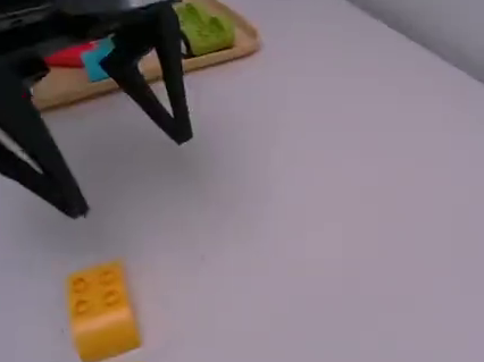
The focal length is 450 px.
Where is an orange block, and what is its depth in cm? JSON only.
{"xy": [103, 327], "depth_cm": 24.1}
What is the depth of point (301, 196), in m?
0.34
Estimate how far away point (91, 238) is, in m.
0.31
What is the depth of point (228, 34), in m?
0.48
